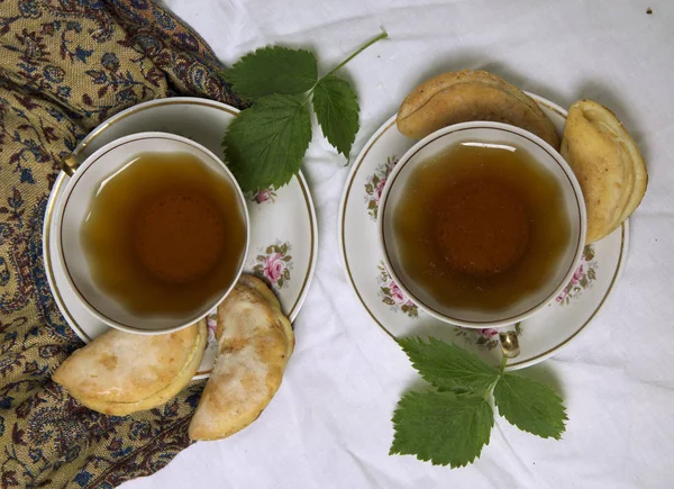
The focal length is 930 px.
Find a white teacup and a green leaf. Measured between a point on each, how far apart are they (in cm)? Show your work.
White teacup: at (483, 137), depth: about 44.0 cm
Green leaf: at (442, 427), depth: about 47.0 cm
Difference across the image: about 14.4 cm
Depth difference = 47.0 - 44.0 = 3.0 cm
Straight-line distance = sqrt(difference across the image^2 + depth difference^2) = sqrt(14.4^2 + 3.0^2) = 14.7 cm
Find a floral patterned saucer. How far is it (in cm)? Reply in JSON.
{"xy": [421, 323], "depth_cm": 47.6}
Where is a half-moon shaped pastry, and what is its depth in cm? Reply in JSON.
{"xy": [244, 361], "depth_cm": 47.1}
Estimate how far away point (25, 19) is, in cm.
47.1
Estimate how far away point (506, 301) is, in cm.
44.1
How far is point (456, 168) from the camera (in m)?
0.45
